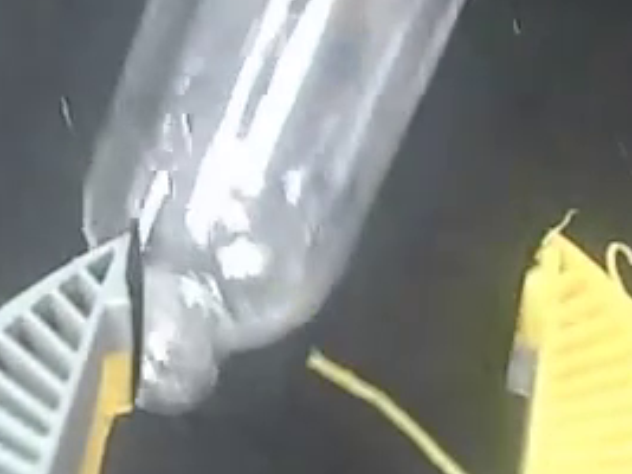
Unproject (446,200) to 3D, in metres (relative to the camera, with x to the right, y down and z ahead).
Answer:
(0.023, -0.006, 0.188)

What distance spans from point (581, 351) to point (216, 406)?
10.7 centimetres

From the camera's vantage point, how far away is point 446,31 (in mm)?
172

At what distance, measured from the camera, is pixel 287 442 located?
0.212 meters

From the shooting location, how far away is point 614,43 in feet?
0.579

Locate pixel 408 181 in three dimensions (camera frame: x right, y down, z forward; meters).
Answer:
(0.016, -0.010, 0.186)

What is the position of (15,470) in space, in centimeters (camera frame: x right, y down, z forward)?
(-2.6, 2.0, 9.5)

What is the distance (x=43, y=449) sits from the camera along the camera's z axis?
3.86 inches

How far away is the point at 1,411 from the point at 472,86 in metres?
0.104

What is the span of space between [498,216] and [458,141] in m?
0.016

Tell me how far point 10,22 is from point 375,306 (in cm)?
8.2

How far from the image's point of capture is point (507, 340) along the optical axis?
0.664ft

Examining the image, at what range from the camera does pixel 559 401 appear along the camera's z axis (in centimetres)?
10.7

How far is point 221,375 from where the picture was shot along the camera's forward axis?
0.670ft

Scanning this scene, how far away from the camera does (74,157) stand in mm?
185

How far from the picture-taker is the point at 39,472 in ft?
0.314
